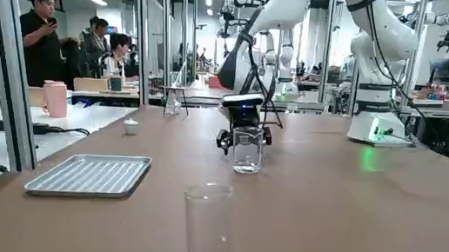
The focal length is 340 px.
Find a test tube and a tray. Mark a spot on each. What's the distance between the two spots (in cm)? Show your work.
Test tube: at (209, 201), depth ≈ 13.4 cm
Tray: at (83, 175), depth ≈ 71.7 cm
Gap across the image ≈ 31.3 cm
Depth gap = 71.7 − 13.4 = 58.3 cm
Straight-line distance = √(gap across the image² + depth gap²) = √(31.3² + 58.3²) = 66.2 cm
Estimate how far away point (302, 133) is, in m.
1.336
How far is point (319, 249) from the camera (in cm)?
48.4
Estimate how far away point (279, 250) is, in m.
0.476
